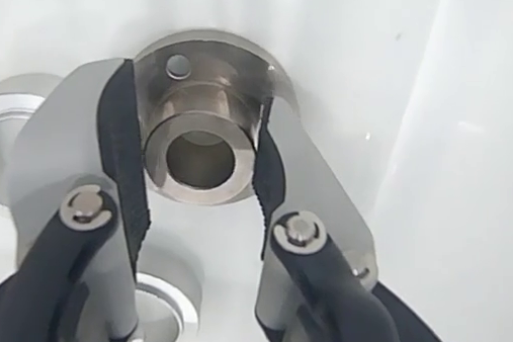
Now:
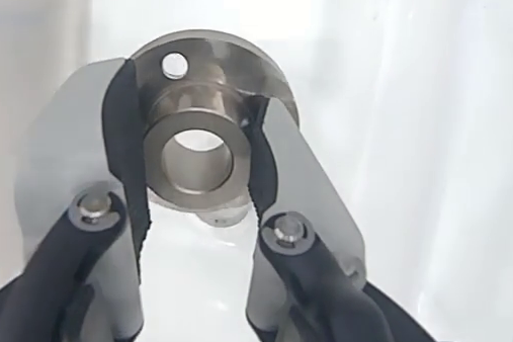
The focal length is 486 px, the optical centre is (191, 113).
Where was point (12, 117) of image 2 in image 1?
out of view
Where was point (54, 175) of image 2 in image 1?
moved
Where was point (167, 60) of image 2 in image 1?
moved
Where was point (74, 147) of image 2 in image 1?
moved
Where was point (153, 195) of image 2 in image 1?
moved
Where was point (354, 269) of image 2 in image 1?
on the gripper
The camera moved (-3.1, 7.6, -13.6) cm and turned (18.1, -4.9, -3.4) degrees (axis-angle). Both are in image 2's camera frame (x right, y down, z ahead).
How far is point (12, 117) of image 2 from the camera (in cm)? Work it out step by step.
Same point in image 1: out of view, so can't triangulate
Estimated depth ≈ 22.8 cm
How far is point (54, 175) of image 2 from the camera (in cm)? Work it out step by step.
Same point in image 1: it moved, so can't triangulate
Estimated depth ≈ 9.7 cm
